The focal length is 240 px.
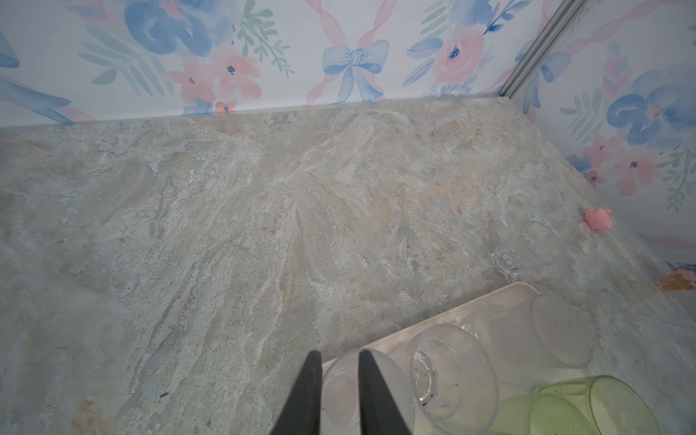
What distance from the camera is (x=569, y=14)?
1.882ft

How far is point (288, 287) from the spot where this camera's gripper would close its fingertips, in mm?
242

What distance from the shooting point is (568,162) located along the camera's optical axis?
0.588 m

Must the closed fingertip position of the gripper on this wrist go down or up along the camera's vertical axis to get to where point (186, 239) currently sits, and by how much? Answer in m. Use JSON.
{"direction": "up", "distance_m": 0.030}

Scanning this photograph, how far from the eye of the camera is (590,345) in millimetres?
273

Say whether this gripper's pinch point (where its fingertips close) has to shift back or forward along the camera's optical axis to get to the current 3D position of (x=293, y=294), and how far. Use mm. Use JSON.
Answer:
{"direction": "forward", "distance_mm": 226}

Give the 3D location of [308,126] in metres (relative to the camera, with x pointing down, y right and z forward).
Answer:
(-0.177, -0.068, 0.482)

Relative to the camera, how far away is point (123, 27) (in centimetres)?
34.1

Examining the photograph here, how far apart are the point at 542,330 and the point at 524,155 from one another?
1.465 feet

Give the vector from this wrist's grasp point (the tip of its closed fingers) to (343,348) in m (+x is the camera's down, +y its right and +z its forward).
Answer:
(0.094, 0.002, 0.205)

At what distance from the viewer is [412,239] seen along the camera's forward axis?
0.397 meters

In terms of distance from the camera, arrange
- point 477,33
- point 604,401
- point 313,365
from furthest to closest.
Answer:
1. point 477,33
2. point 604,401
3. point 313,365

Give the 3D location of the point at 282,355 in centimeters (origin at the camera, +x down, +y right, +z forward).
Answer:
(14.5, -7.0, 28.4)

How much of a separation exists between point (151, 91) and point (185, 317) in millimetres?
362

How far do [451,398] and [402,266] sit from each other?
15.9 centimetres

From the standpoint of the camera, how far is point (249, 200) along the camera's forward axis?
1.236 ft

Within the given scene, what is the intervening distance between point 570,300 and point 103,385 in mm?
630

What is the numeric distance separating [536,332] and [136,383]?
424mm

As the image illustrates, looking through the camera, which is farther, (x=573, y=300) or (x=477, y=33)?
(x=477, y=33)

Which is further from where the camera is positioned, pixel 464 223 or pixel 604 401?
pixel 464 223

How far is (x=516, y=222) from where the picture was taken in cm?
46.2

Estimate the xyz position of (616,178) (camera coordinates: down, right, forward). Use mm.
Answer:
(-96, 632, 564)

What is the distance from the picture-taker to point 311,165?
0.435 meters

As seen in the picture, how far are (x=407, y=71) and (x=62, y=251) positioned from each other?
668mm

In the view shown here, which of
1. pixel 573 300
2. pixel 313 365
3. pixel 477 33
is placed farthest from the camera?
pixel 477 33

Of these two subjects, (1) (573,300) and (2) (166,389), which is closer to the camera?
(2) (166,389)

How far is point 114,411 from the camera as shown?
23.5 cm
